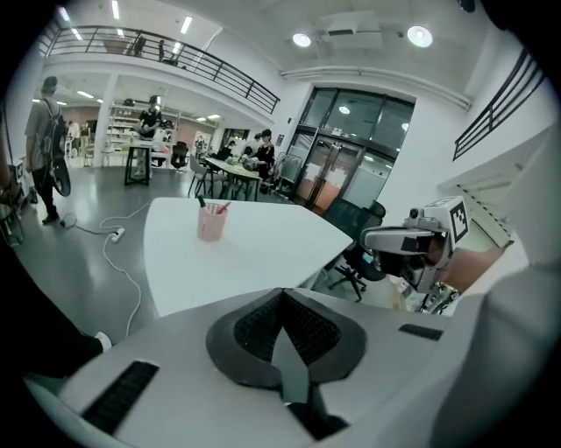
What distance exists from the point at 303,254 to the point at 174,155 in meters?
4.749

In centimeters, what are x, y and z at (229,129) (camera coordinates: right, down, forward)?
(-237.9, -424.9, 503.1)

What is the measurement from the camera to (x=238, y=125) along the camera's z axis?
4839 millimetres

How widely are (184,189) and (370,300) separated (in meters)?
3.881

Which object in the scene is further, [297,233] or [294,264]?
[297,233]

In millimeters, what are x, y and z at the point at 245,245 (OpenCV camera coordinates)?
(-126, 76, 450)

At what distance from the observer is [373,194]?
3220 mm

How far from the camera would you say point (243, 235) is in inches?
19.40

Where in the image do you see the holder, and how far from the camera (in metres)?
(212, 223), 0.368 metres

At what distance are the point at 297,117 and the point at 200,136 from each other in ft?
13.671

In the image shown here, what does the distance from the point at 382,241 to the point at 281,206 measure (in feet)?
3.087

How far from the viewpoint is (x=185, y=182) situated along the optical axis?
272.6 cm

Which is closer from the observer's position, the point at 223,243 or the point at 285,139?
the point at 223,243

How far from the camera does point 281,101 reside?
4.166m

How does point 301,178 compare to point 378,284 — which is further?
point 301,178

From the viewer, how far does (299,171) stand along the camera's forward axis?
4.288 m

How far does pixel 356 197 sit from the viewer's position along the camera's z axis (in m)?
3.512

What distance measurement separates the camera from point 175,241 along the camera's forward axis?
32.2 centimetres
